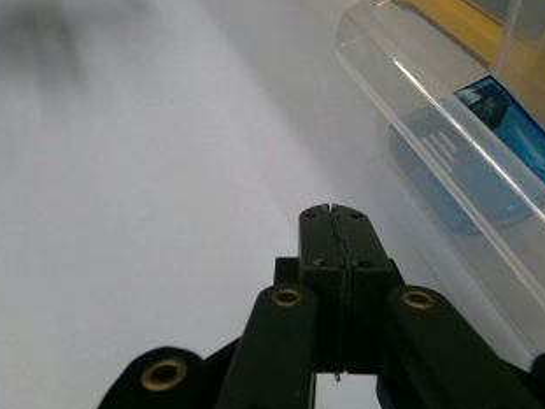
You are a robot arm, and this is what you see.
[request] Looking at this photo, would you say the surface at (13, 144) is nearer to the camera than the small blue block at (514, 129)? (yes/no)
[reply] no
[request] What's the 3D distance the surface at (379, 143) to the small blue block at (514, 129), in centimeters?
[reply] ~7.2 cm
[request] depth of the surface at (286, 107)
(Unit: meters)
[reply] ~0.246 m
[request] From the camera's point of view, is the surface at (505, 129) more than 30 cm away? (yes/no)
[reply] no
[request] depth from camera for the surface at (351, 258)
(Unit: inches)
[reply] ~3.1 in
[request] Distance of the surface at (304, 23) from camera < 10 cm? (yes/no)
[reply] no
